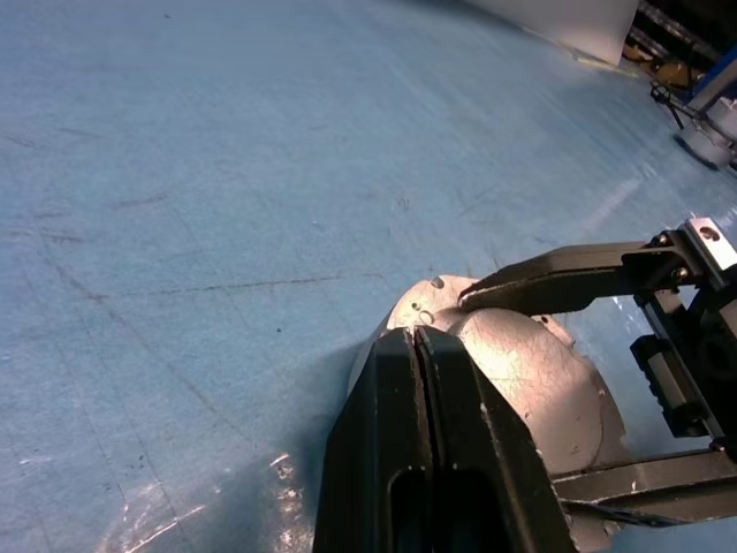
> Is it the surface at 419,194 or the surface at 457,365 that's closer to the camera?
The surface at 457,365.
> Depth-wise, which is further back, the surface at 104,424 or the surface at 183,289?
The surface at 183,289.
> Give me the direct distance from the surface at 510,366 to the surface at 659,315.
6.2 centimetres.
> Please compare the surface at 572,424 and the surface at 659,315 and say which is nearer to the camera.
The surface at 572,424.
> what is distance of the surface at 510,366 to the camera
13.8 centimetres.
